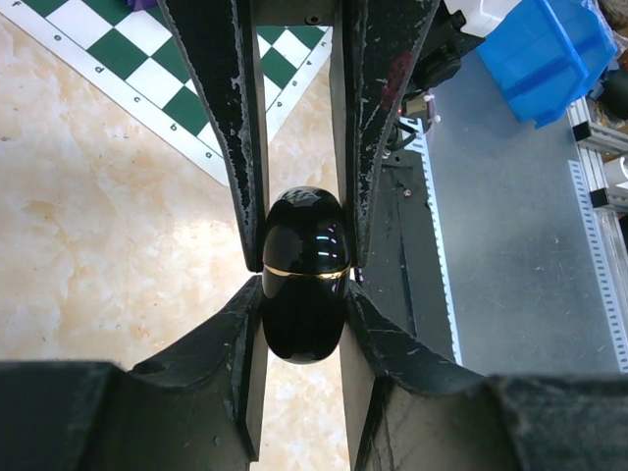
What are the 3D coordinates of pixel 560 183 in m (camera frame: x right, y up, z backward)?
(0.400, 0.084, -0.694)

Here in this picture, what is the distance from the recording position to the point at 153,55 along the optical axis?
0.376 meters

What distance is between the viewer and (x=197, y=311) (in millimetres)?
341

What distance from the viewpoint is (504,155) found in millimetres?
629

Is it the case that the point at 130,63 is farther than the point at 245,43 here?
Yes

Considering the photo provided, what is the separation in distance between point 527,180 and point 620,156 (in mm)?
324

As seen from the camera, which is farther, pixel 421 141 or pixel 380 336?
pixel 421 141

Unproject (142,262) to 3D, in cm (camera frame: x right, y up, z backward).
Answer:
(-13.4, -2.1, -32.8)

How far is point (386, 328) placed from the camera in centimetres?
9.8

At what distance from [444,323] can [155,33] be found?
416mm

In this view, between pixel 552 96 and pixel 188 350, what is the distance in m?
0.683

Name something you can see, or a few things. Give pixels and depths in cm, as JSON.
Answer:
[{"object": "chessboard mat", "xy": [136, 74], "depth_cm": 36.4}]

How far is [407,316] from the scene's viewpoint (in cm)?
45.4

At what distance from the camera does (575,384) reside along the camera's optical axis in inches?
1.31

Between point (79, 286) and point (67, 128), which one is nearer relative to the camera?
point (79, 286)

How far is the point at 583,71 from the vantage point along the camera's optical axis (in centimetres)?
56.9

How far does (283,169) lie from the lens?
420 mm

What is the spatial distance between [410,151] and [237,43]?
456 mm
